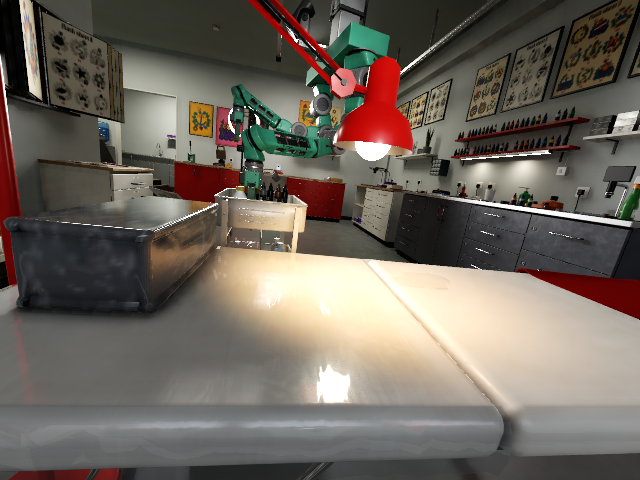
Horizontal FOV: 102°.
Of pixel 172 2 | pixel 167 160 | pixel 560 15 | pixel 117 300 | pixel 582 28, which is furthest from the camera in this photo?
pixel 167 160

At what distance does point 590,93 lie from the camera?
6.506ft

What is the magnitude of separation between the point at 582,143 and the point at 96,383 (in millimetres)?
2977

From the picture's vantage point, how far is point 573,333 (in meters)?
0.536

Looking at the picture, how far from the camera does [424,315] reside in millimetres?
539

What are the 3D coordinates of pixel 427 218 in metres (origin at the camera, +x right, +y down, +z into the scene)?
(1.185, -0.237, 2.882)

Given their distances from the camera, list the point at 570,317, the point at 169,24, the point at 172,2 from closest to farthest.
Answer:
the point at 570,317 < the point at 172,2 < the point at 169,24

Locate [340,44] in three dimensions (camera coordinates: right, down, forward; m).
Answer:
(0.087, -0.827, 1.106)

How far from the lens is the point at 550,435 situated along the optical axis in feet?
1.028

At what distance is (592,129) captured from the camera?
72.70 inches

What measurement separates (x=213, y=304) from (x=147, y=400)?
20.6 centimetres

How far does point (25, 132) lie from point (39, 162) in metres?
0.174

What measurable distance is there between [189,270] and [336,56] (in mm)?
1110

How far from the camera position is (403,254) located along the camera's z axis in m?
3.462

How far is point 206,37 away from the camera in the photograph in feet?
13.922

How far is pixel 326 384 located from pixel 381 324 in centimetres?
18.8

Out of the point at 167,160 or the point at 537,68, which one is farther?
the point at 167,160

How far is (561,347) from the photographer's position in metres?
0.475

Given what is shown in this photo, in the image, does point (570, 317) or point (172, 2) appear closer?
point (570, 317)

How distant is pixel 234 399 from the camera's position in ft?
0.919

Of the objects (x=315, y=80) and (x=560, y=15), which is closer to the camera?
(x=315, y=80)

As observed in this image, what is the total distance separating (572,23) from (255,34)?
3.781m

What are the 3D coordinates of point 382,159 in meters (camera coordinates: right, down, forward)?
(1.372, -1.767, 5.740)
